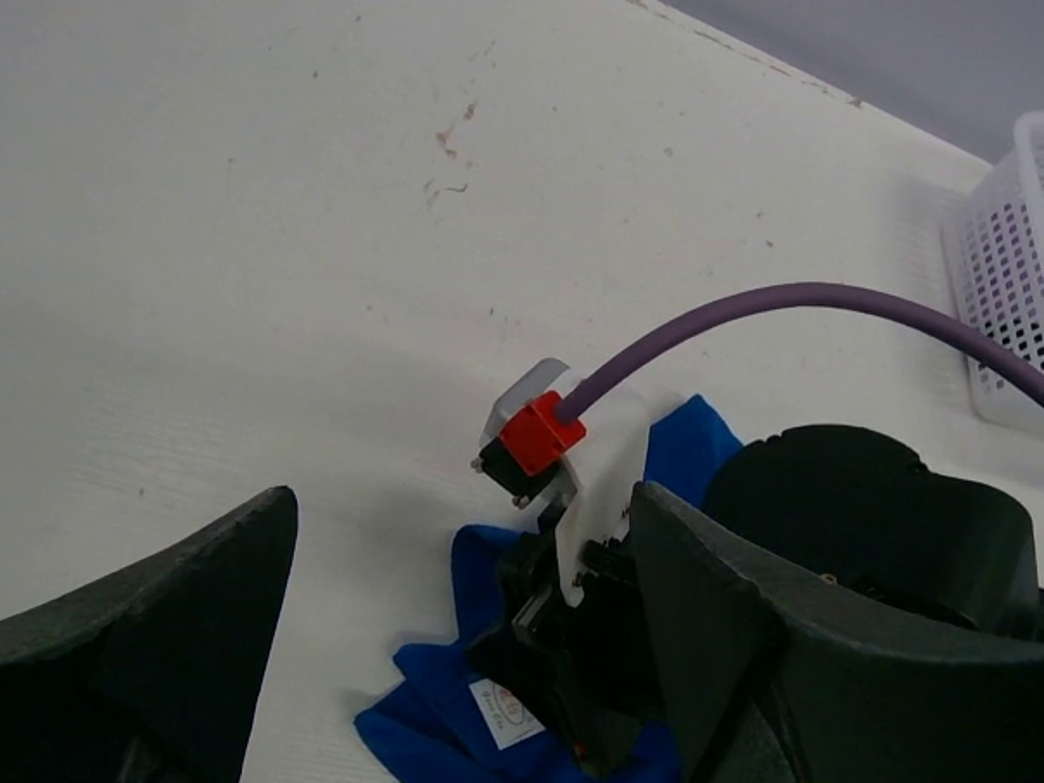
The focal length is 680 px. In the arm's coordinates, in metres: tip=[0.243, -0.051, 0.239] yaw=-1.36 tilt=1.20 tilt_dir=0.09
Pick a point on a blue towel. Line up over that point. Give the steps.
Blue towel: at (427, 732)
Where the gripper would land: (352, 568)
Gap right in the picture ~ 0.042 m
Gap up in the picture ~ -0.078 m
Picture right, in the arm's axes = (cos(yaw), sin(yaw)) = (cos(-1.36), sin(-1.36)) = (0.209, -0.978)
Picture up, in the arm's axes = (-sin(yaw), cos(yaw)) = (0.978, 0.209)
Move = gap right * picture right + gap up * picture up = 0.042 * (0.209, -0.978) + (-0.078) * (0.978, 0.209) = (-0.068, -0.057) m
Goal = tip + move = (0.243, -0.051) + (-0.068, -0.057) = (0.175, -0.108) m
Length of the move = sqrt((-0.068)**2 + (-0.057)**2) = 0.089 m
Lined up already (within 0.02 m)? 0.089 >= 0.02, so no
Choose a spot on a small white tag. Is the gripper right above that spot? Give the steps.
Small white tag: at (512, 723)
Where the gripper would land: (352, 568)
Gap right in the picture ~ 0.082 m
Gap up in the picture ~ -0.075 m
Picture right, in the arm's axes = (cos(yaw), sin(yaw)) = (cos(-1.36), sin(-1.36)) = (0.209, -0.978)
Picture up, in the arm's axes = (-sin(yaw), cos(yaw)) = (0.978, 0.209)
Move = gap right * picture right + gap up * picture up = 0.082 * (0.209, -0.978) + (-0.075) * (0.978, 0.209) = (-0.056, -0.096) m
Goal = tip + move = (0.243, -0.051) + (-0.056, -0.096) = (0.187, -0.147) m
Length of the move = sqrt((-0.056)**2 + (-0.096)**2) = 0.111 m
Lined up (within 0.02 m)? 0.111 >= 0.02, so no
